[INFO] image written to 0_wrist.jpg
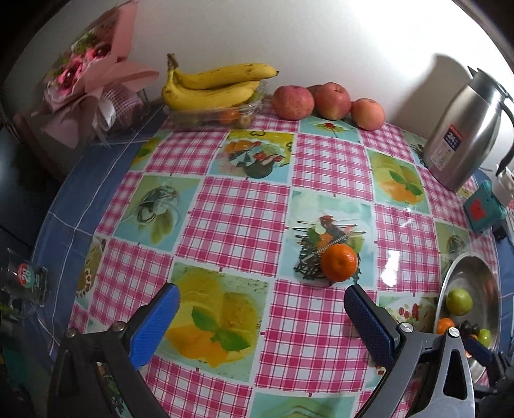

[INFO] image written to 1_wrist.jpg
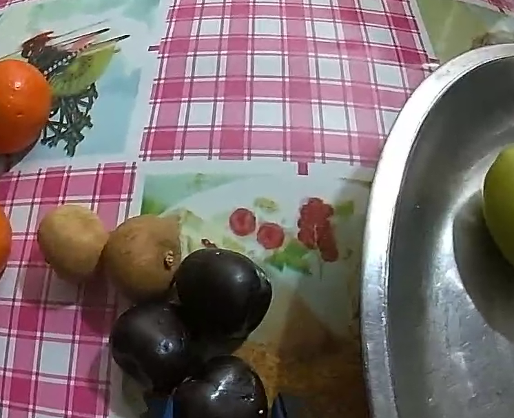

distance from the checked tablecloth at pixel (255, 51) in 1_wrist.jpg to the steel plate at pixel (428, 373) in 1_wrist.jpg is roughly 14.5 cm
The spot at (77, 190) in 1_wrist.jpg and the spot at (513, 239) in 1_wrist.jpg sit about 15.7 cm from each other.
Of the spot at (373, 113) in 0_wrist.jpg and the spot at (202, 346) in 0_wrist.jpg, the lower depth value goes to the spot at (202, 346) in 0_wrist.jpg.
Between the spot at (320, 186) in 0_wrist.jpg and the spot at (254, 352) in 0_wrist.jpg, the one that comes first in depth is the spot at (254, 352) in 0_wrist.jpg.
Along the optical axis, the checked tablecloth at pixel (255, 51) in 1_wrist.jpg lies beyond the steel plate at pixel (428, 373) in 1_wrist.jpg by 5.9 cm.
